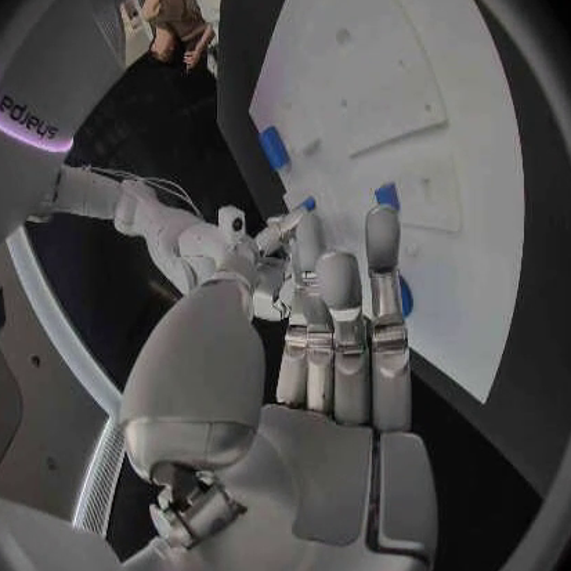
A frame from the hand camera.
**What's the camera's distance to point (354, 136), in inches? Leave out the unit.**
6.2

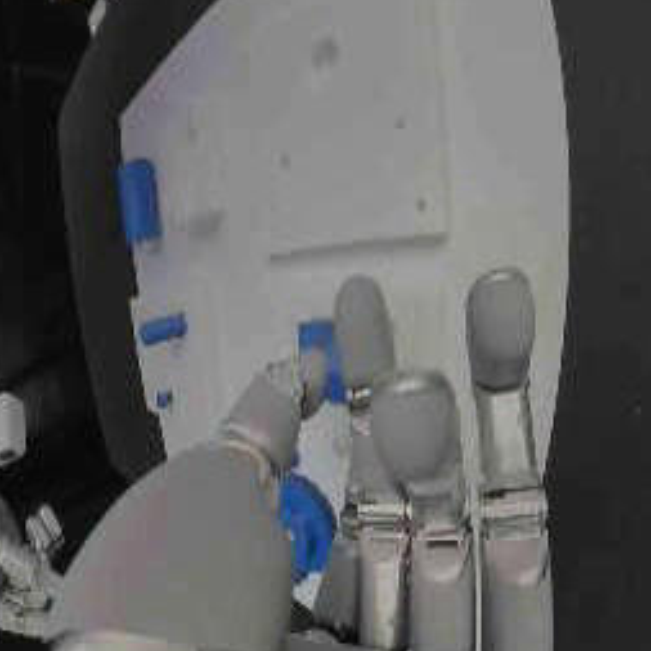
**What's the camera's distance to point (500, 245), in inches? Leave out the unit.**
5.4

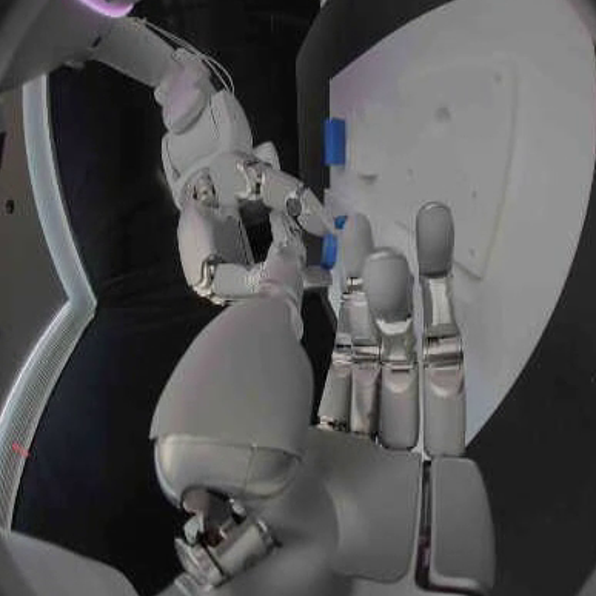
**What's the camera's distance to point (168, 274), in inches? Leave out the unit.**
48.7

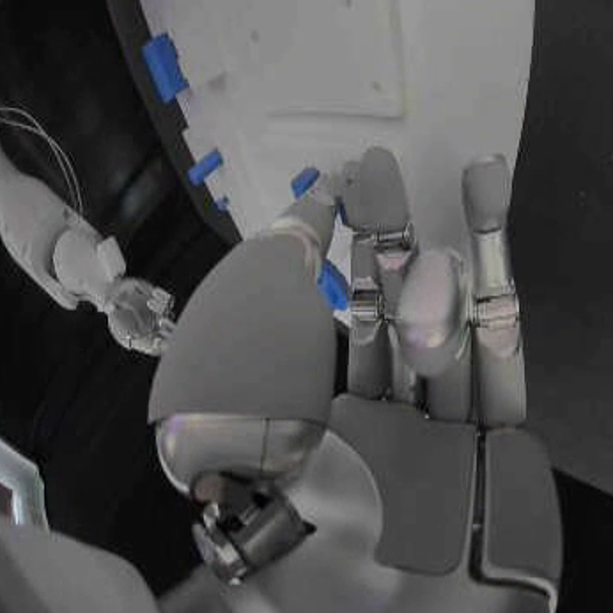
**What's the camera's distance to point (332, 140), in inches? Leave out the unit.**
4.9

